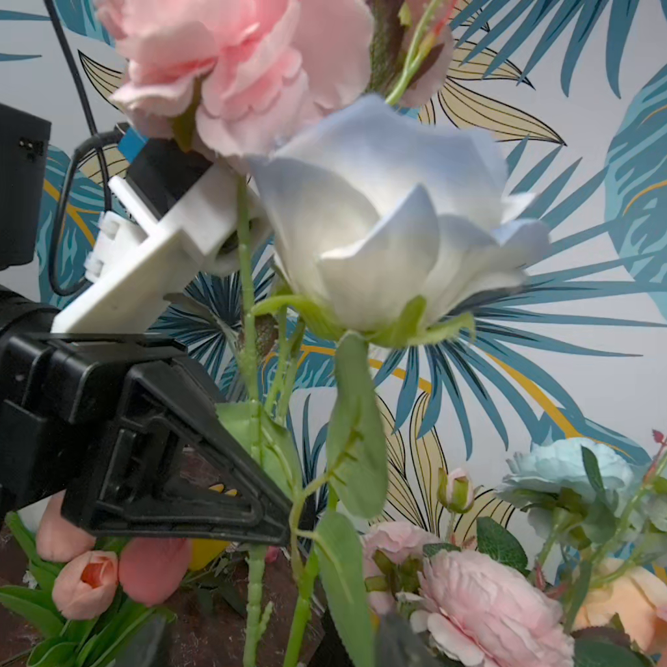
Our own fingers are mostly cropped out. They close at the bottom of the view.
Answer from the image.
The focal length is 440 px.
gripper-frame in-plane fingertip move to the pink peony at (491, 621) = right: 9.6 cm, down: 8.6 cm
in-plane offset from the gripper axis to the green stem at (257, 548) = left: 0.6 cm, down: 4.2 cm
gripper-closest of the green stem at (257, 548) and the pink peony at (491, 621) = green stem
